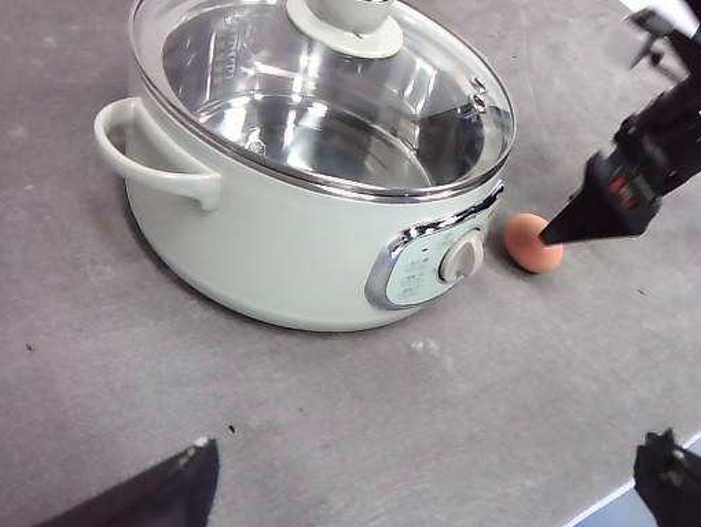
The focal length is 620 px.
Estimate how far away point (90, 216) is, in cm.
43.3
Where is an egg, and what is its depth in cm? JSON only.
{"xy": [531, 244], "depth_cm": 52.9}
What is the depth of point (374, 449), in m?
0.395
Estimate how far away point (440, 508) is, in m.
0.385
